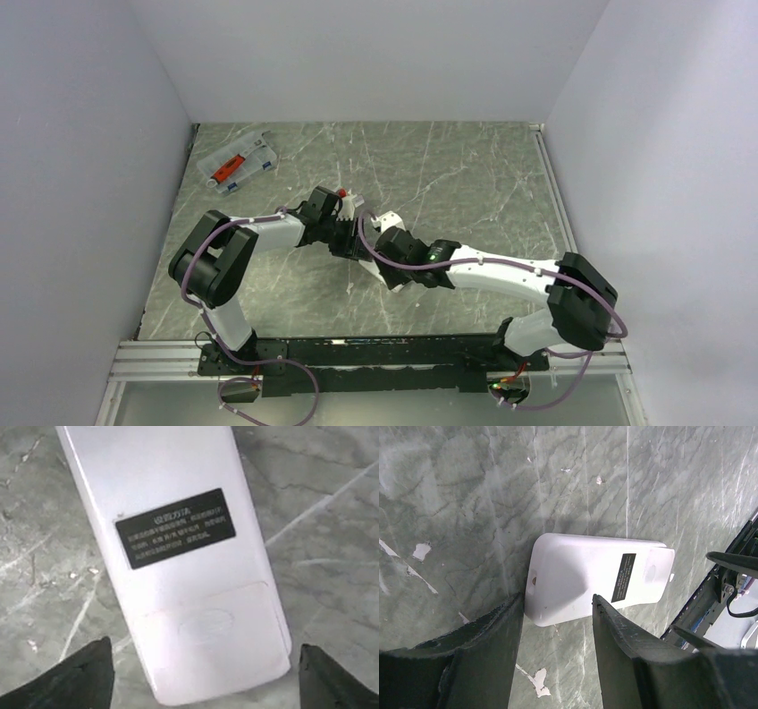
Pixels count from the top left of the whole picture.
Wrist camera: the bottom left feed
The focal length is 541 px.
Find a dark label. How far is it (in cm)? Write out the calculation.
Position in the image: (176, 527)
Endpoints: (123, 546), (229, 511)
Span in the image = sqrt((229 - 123)^2 + (546 - 511)^2) = 112 px
Real span: about 3.7 cm
Distance = focal length * real span / span in the image = 541 * 3.7 / 112 = 17.9 cm
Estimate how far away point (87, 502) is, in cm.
17.7
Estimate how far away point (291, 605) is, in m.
0.205
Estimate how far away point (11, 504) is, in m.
0.194
